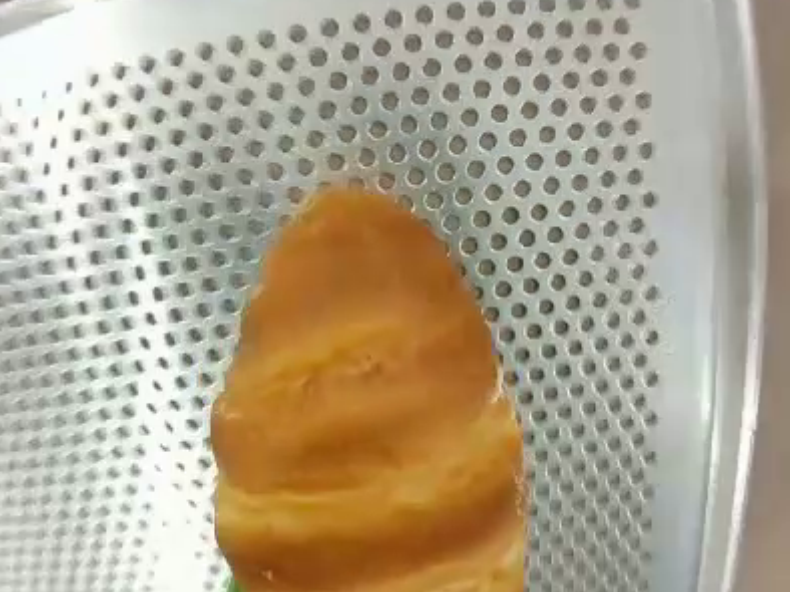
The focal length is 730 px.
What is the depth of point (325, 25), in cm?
17.7
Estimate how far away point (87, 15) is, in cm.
17.2
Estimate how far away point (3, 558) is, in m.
0.243
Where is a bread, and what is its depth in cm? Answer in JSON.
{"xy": [373, 534], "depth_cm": 9.6}
